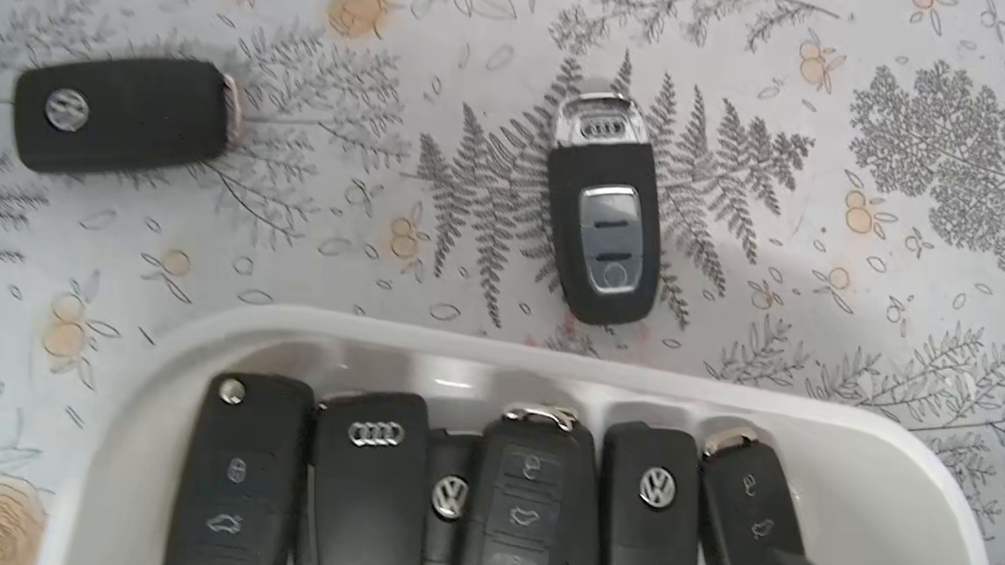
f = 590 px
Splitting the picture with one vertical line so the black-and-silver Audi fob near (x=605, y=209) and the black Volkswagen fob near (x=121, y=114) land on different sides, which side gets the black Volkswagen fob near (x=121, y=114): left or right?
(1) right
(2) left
(2)
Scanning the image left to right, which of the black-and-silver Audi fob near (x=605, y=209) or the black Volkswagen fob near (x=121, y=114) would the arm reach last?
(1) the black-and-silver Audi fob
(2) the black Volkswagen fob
(1)
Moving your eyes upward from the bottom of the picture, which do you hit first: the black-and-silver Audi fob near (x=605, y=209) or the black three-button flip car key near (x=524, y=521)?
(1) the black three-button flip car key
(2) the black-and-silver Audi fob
(1)
